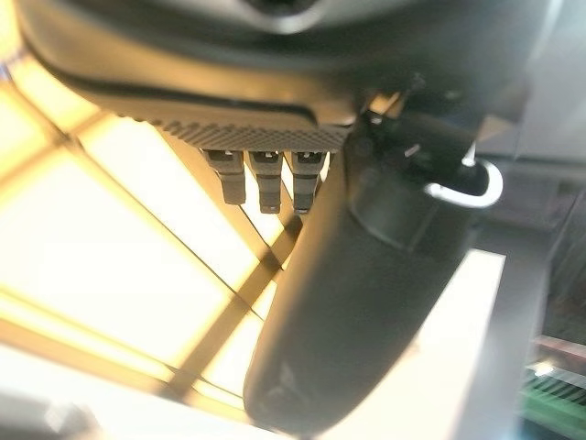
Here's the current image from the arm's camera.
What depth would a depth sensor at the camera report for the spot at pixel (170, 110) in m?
Approximately 0.064m.

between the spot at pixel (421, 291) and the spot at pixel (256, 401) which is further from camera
The spot at pixel (256, 401).

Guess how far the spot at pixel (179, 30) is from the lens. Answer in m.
Approximately 0.046m.

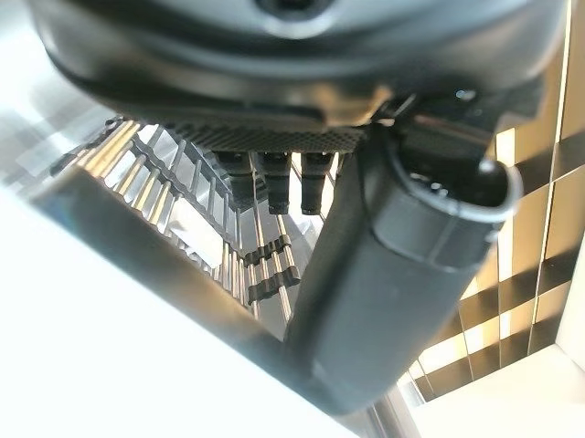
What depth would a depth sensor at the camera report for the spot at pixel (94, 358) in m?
Approximately 0.062m.

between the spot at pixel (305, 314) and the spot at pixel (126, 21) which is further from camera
The spot at pixel (305, 314).

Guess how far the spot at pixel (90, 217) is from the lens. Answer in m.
Approximately 0.071m.

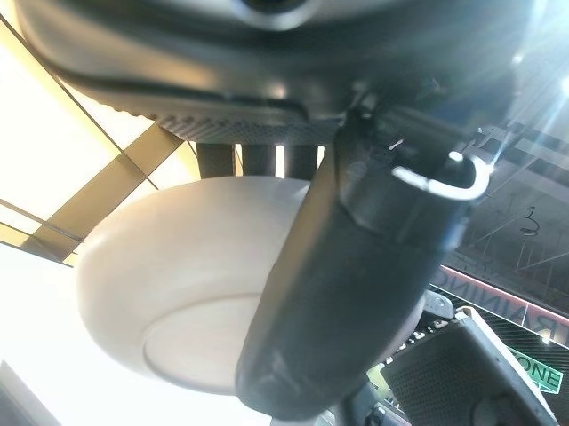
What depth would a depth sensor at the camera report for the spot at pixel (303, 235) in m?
Approximately 0.064m.

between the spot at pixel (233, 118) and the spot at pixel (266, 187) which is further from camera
The spot at pixel (266, 187).

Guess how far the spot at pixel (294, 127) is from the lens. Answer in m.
Approximately 0.068m.

